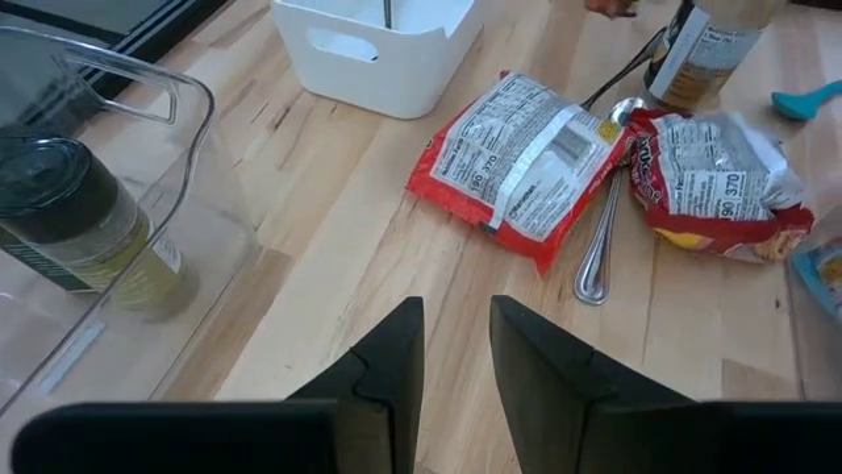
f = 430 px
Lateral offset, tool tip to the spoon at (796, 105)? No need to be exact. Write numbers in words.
twelve inches to the right
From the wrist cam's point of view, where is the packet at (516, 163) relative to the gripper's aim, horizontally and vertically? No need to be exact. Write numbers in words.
two inches to the right, then zero inches up
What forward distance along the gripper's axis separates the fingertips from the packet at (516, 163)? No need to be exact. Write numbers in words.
seven inches
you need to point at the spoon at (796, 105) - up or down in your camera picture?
up
